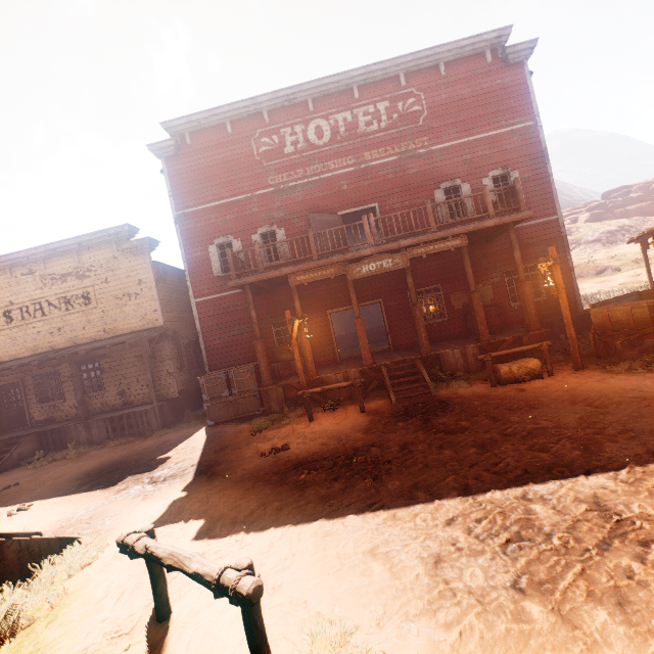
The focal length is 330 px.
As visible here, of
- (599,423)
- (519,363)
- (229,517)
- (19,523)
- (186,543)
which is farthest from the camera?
(519,363)

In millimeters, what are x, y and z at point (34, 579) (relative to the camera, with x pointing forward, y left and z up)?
(4395, 3934, -3399)

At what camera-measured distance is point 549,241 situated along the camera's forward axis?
44.1 feet

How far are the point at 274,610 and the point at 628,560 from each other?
318cm

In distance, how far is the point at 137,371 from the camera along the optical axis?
14.7 meters

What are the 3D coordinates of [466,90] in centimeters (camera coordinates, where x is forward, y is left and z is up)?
(1366, -583, 989)

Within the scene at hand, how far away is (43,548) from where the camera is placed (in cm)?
473

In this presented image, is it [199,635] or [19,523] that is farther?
[19,523]

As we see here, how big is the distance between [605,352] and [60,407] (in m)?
21.4

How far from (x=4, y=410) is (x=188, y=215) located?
42.2ft

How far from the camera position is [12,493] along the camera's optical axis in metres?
8.83

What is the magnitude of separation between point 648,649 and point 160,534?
5.43 metres

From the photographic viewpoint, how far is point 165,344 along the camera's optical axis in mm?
14586

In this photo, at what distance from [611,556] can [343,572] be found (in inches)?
96.5

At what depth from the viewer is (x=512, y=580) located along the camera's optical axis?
2869 millimetres

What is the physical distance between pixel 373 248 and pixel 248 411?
23.5ft

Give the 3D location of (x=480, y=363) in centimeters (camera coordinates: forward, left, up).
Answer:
(1085, -510, -120)

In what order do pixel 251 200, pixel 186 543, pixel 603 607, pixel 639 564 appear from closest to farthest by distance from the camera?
pixel 603 607
pixel 639 564
pixel 186 543
pixel 251 200

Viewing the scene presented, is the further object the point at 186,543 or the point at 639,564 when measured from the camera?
the point at 186,543

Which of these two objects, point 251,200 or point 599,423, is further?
point 251,200

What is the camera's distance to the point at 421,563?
3.29 metres

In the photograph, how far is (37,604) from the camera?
3.91 m

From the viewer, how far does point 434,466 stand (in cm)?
523
